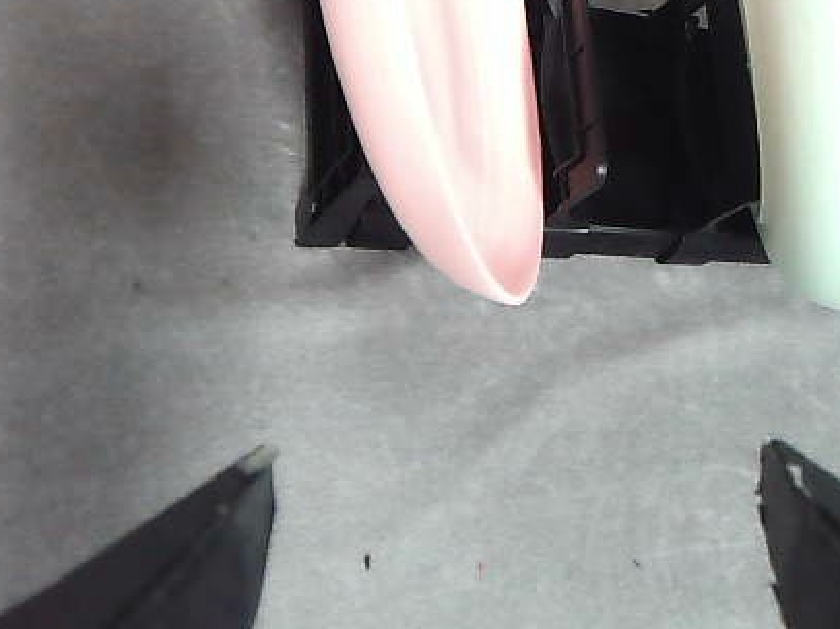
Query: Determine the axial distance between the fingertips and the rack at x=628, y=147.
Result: approx. 29.5 cm
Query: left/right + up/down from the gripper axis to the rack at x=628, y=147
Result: right 4.7 cm, down 3.0 cm
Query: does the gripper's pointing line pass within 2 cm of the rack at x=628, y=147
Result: no
